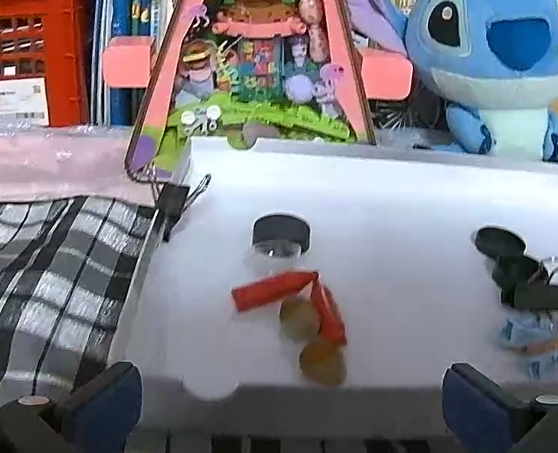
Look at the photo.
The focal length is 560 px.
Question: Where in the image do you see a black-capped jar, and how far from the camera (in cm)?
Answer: (281,236), 31.7 cm

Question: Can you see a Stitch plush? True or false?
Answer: True.

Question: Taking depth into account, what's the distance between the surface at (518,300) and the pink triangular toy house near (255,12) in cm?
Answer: 24.7 cm.

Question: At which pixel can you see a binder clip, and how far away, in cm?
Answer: (176,206), 30.1 cm

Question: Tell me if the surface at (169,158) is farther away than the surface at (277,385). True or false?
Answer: True.

